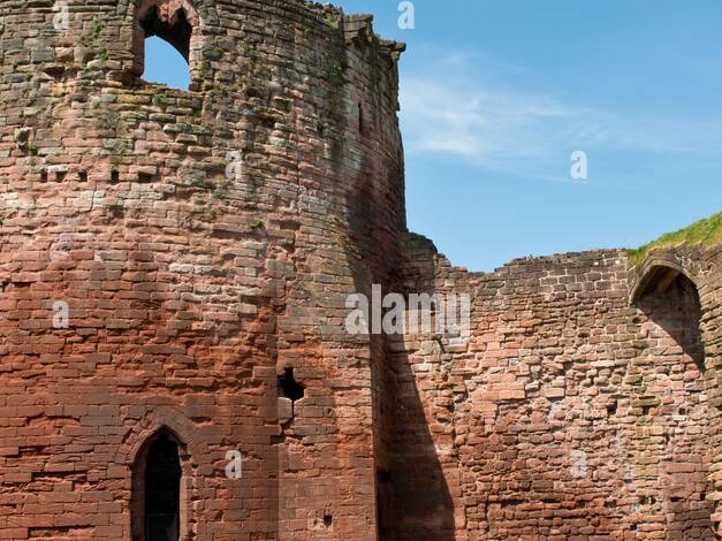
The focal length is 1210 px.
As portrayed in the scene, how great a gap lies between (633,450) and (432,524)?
392 cm

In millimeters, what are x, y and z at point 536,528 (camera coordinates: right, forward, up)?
(3119, 21201, -4602)

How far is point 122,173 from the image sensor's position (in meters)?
18.4

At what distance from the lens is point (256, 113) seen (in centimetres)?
1944

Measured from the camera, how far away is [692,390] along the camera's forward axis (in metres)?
21.6

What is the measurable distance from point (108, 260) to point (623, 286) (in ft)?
32.1

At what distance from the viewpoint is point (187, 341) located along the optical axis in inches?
705

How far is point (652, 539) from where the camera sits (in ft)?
68.8

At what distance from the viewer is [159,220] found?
1831 centimetres

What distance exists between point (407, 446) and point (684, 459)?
4971mm

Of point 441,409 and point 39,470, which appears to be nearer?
point 39,470

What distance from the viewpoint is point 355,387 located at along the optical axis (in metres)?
18.7

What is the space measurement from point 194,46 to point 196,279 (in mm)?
3775

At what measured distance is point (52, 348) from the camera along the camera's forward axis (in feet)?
57.4

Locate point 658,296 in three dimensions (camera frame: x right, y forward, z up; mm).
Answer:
(5548, 22447, -482)

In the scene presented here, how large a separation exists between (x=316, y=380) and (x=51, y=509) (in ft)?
14.2

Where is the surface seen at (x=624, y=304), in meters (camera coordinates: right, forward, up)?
(4.92, 22.46, -0.63)

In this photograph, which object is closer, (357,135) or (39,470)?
(39,470)

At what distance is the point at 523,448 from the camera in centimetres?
2171

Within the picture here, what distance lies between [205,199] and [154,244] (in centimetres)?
108

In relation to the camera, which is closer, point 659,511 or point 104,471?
point 104,471
